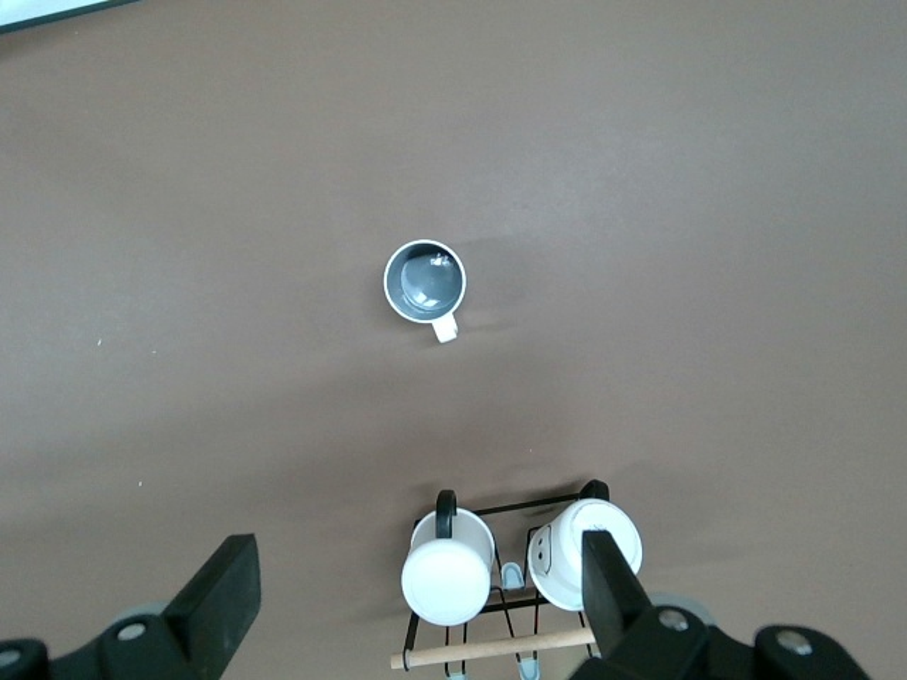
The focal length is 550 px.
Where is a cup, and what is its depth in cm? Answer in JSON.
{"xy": [445, 580], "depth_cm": 52.8}
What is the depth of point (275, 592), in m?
0.703
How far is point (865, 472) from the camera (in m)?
0.644
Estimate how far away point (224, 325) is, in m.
0.659
